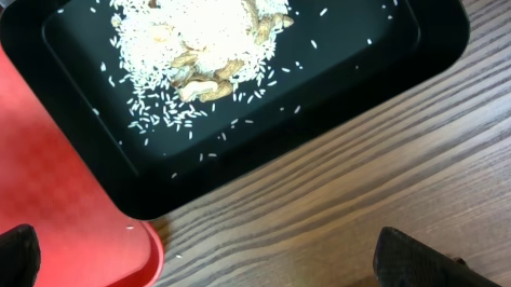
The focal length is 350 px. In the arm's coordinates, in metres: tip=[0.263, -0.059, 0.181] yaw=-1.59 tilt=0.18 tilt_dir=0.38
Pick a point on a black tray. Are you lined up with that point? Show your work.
Black tray: at (354, 73)
Going straight down, the gripper lands at: (224, 98)
Offset right in the picture ~ 0.098 m
Offset up in the picture ~ 0.022 m
Picture right, in the arm's axes = (cos(yaw), sin(yaw)) = (cos(-1.59), sin(-1.59)) = (-0.019, -1.000)
Picture up, in the arm's axes = (-sin(yaw), cos(yaw)) = (1.000, -0.019)
Move = offset right * picture right + offset up * picture up = 0.098 * (-0.019, -1.000) + 0.022 * (1.000, -0.019) = (0.020, -0.098) m
Target = tip + move = (0.263, -0.059) + (0.020, -0.098) = (0.283, -0.157) m
Distance to move = sqrt(0.020**2 + (-0.098)**2) = 0.100 m
Lined up (within 0.02 m)? 0.100 >= 0.02, so no
